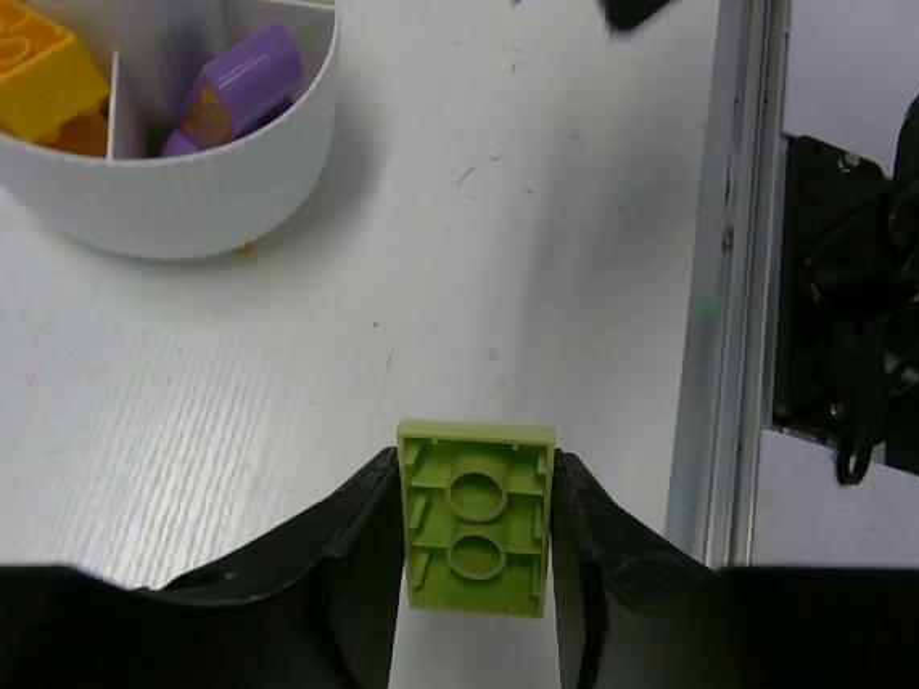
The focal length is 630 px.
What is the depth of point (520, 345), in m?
0.328
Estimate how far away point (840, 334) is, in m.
0.373
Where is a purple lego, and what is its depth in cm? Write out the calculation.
Position in the image: (245, 87)
Edges: (219, 57), (260, 125)
Size in the image = √((260 − 219)² + (125 − 57)²) = 79 px
Actual size ≈ 2.5 cm
Distance from the camera = focal length × actual size / size in the image = 630 × 2.5 / 79 = 19.9 cm
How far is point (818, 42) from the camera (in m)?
0.449
